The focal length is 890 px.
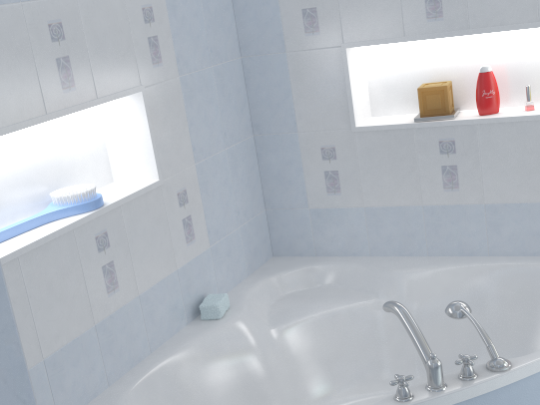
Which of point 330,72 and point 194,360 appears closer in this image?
point 194,360

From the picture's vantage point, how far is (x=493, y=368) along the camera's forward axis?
255 centimetres

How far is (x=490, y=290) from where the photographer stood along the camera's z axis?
342cm

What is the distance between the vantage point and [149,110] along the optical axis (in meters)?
3.13

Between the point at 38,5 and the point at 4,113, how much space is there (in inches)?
14.2

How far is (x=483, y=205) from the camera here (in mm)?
3469

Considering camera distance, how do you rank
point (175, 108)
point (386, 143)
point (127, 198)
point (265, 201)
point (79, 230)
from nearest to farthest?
point (79, 230) → point (127, 198) → point (175, 108) → point (386, 143) → point (265, 201)

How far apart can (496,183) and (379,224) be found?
53 cm

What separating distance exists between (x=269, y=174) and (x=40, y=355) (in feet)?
5.02

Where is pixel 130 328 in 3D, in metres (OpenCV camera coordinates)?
(-0.47, 0.43, 2.98)

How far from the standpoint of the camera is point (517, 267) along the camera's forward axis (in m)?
3.40

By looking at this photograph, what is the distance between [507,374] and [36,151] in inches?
64.1

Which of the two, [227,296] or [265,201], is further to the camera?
[265,201]

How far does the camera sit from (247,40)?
371cm

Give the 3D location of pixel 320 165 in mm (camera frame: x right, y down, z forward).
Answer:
(215, -156, 3725)

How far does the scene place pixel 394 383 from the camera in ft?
8.05

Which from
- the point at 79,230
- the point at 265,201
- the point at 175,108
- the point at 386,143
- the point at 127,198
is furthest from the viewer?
the point at 265,201

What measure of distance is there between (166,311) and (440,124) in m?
1.28

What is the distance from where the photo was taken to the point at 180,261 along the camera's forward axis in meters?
3.27

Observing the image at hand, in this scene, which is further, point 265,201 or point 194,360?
point 265,201

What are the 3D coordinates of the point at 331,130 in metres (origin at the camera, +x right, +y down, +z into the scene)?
(0.26, -0.30, 3.66)

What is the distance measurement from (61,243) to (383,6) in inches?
61.4

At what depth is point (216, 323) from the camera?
3.27 m
